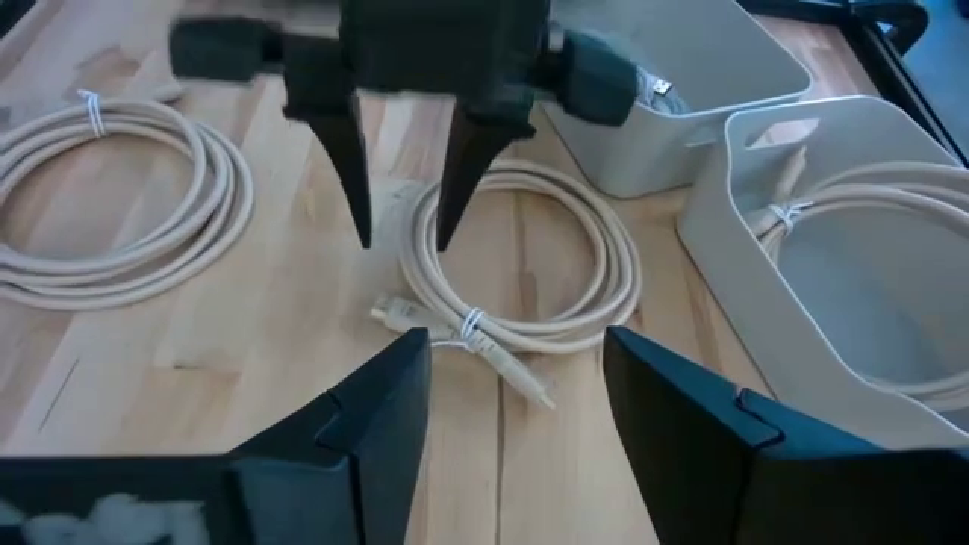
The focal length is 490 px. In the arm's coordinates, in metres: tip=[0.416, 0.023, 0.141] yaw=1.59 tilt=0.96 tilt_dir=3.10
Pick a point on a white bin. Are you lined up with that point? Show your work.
White bin: pixel (859, 309)
Where the gripper would land if it went straight down: (479, 487)
Offset right in the image ≈ 0.242 m
Offset up in the image ≈ 0.109 m
Image right, in the arm's axes = (cos(yaw), sin(yaw)) = (cos(1.59), sin(1.59)) = (-0.019, 1.000)
Image up, in the arm's axes = (-sin(yaw), cos(yaw)) = (-1.000, -0.019)
Move = offset right × image right + offset up × image up = 0.242 × (-0.019, 1.000) + 0.109 × (-1.000, -0.019) = (-0.114, 0.240) m
Target = tip + move = (0.416, 0.023) + (-0.114, 0.240) = (0.302, 0.263) m
Length of the move = √((-0.114)² + 0.240²) = 0.266 m
Lined up (within 0.02 m)? 0.266 ≥ 0.02, so no
